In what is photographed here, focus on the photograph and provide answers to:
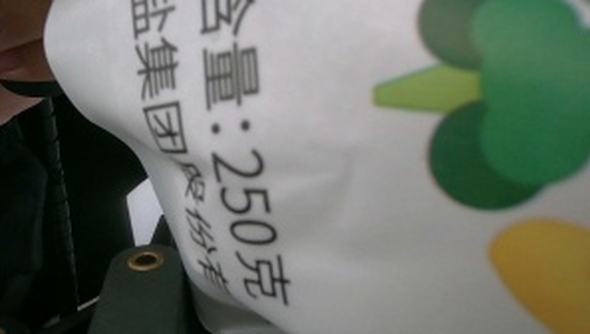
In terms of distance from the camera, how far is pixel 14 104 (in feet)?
0.44

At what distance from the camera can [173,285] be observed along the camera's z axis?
3.10 inches

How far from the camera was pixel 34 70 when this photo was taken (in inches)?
4.44

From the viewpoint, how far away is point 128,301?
7.4 centimetres

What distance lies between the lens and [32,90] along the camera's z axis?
0.404 feet
